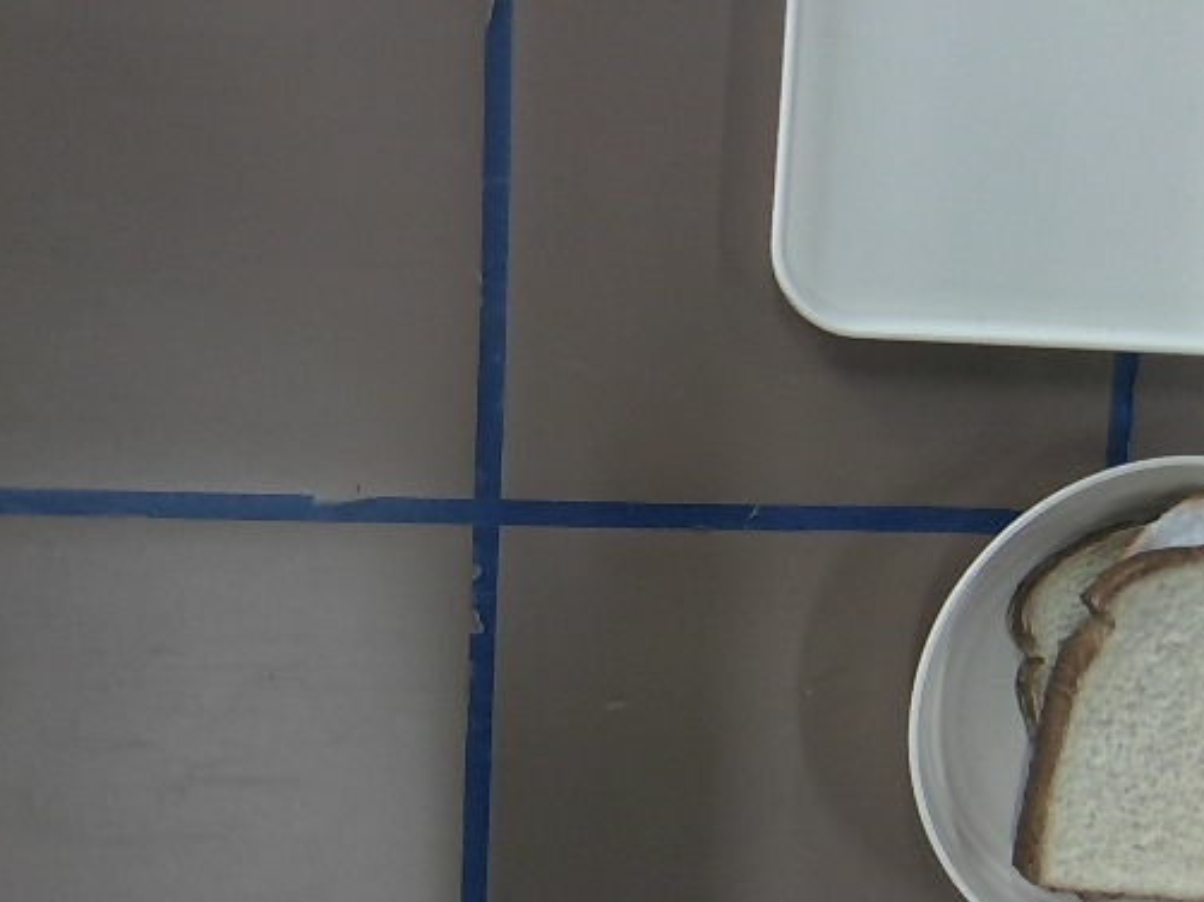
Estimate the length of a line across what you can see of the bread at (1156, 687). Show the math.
Real span ≈ 13.2 cm
Endpoints: (1156, 552), (1156, 898)
Span in pixels = 898 - 552 = 346 px
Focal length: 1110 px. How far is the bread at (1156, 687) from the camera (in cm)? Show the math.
Depth = focal length * real span / span in pixels = 1110 * 13.2 / 346 = 42.3 cm
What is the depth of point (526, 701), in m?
0.425
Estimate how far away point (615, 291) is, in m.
0.410
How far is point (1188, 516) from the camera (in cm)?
40.9
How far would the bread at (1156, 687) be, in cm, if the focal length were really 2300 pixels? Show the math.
Depth = focal length * real span / span in pixels = 2300 * 13.2 / 346 = 87.7 cm
